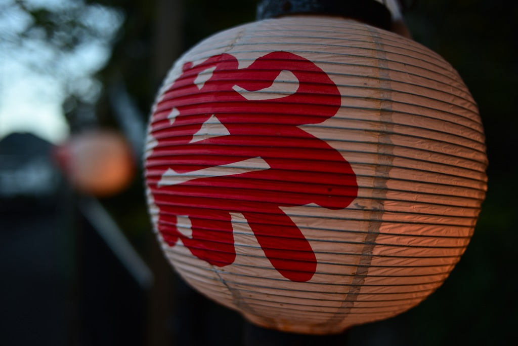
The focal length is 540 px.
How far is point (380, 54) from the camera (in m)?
0.42
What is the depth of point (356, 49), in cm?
41.7
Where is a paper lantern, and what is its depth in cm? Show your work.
Location: (314, 171)
Edge pixels: (148, 155), (484, 187)
Apparent size = √((484 - 148)² + (187 - 155)²) = 338 px
Physical size ≈ 26.0 cm
Depth = focal length × physical size / apparent size = 540 × 26.0 / 338 = 41.5 cm
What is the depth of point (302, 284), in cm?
41.3
